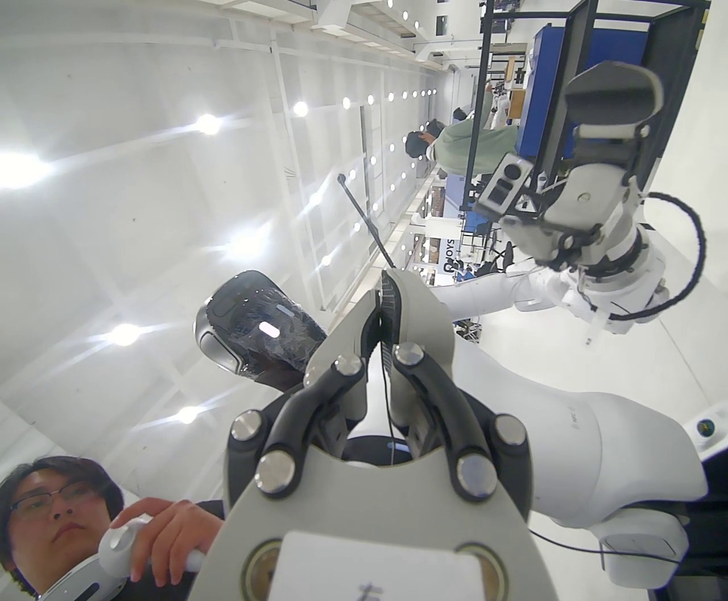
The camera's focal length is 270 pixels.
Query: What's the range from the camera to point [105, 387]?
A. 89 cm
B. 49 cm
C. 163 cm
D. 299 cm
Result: D
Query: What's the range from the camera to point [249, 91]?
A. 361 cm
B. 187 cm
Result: A
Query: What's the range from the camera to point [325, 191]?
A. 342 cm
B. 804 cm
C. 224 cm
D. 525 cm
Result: D
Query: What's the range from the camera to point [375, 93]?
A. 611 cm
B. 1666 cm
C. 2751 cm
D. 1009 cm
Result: A
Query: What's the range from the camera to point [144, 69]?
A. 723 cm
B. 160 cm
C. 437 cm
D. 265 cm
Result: D
